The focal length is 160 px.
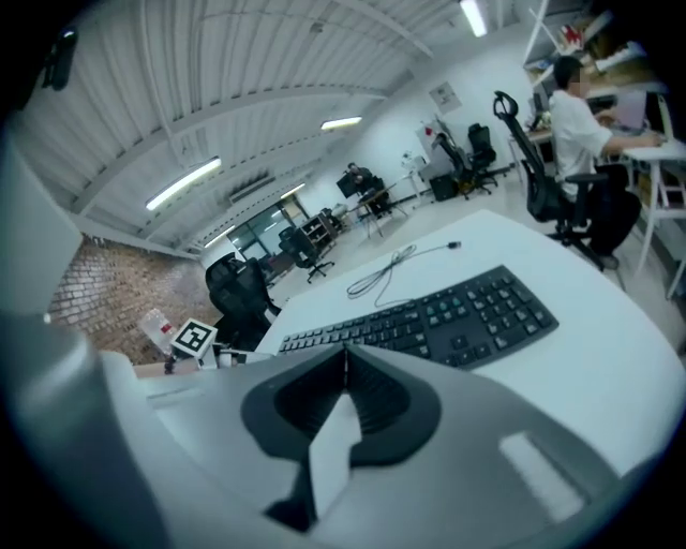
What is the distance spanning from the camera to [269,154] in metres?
2.974

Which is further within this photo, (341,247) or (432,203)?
(341,247)

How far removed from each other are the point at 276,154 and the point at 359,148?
93.89 inches

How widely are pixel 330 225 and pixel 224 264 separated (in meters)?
3.897

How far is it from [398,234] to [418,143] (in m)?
2.439

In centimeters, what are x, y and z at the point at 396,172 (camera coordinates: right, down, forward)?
(134.3, -258.6, 387.4)

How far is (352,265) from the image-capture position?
106.96 inches

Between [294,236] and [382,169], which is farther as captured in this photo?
[382,169]

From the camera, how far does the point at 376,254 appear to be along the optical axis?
2.518 meters

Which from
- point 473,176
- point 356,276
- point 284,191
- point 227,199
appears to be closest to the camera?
point 356,276

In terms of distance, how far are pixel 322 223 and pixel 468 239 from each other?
437.3 cm

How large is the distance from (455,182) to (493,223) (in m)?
3.135

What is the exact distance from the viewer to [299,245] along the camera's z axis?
276.7 cm

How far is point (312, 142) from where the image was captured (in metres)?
3.569

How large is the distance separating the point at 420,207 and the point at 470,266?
3427 millimetres

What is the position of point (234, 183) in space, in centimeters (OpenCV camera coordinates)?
(-262.4, -198.7, 310.9)

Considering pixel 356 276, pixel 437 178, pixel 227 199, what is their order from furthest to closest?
1. pixel 227 199
2. pixel 437 178
3. pixel 356 276

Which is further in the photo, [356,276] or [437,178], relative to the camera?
[437,178]

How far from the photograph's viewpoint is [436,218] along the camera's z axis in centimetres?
231.3

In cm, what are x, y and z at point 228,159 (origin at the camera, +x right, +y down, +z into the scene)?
(-214.5, -200.2, 224.6)

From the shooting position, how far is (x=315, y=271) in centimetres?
324.0

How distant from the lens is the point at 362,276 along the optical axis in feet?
1.575

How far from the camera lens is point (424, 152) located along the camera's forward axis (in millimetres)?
3047
